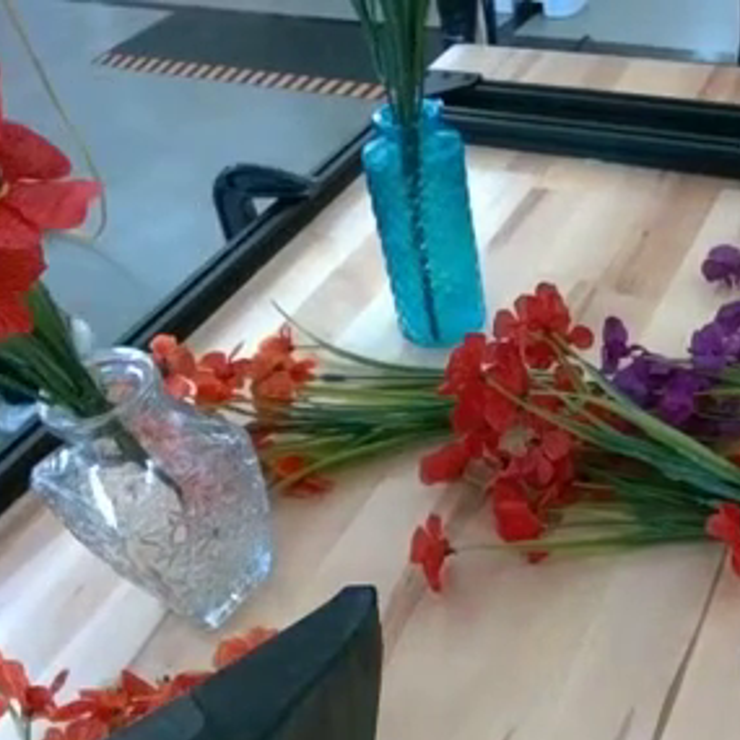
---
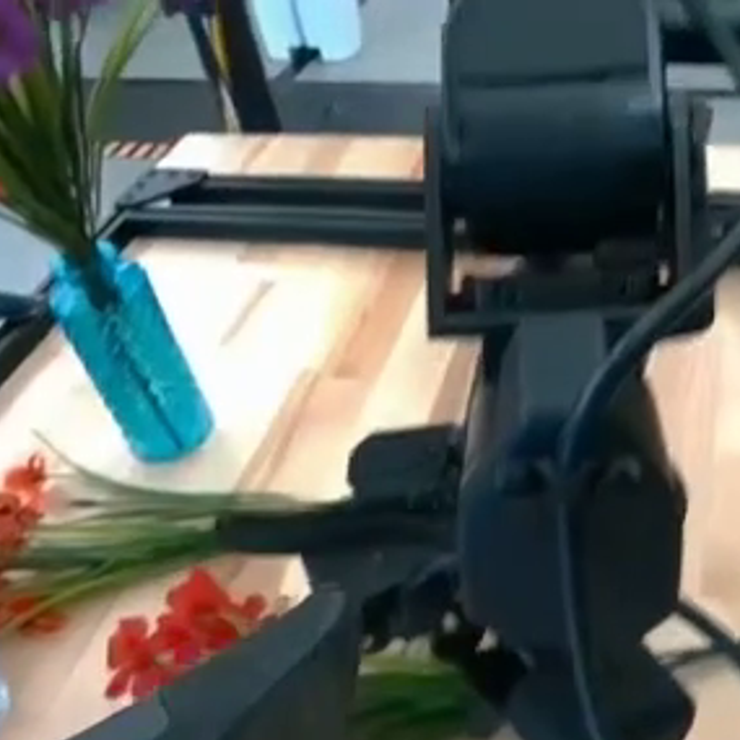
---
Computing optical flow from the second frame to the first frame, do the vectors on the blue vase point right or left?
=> right
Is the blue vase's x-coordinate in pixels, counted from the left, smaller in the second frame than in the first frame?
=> yes
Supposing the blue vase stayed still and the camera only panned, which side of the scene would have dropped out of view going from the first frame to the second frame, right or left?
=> left
